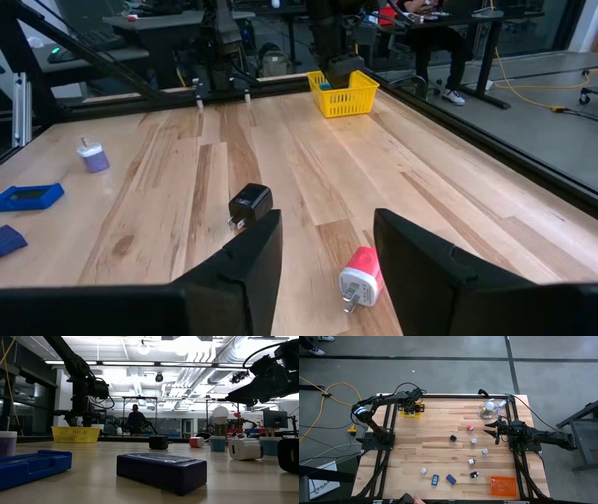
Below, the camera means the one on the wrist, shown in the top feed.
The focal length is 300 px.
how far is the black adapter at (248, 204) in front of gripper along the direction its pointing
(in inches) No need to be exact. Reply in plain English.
7 in forward.
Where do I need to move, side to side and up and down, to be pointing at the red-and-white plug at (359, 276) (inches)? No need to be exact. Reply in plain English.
Adjust 1 in to the right and 4 in down.
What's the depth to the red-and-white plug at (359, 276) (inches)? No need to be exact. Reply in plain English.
That's 9 in.
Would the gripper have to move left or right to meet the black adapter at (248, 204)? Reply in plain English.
Left for the black adapter at (248, 204).
